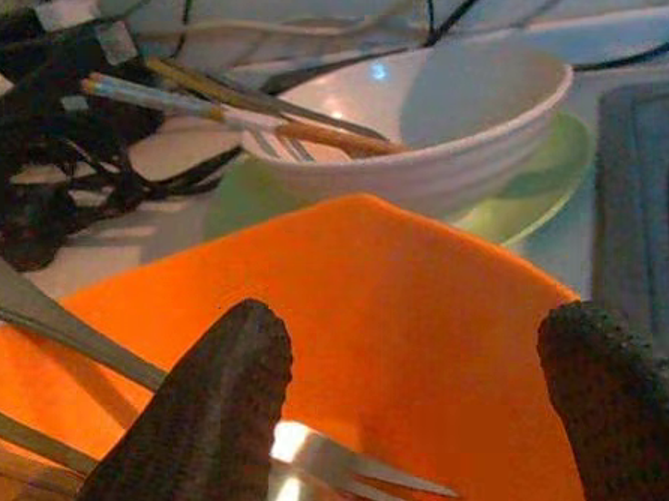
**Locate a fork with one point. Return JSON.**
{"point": [357, 483]}

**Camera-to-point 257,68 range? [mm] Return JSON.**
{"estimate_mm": 572}

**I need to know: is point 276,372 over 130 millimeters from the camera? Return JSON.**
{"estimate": false}

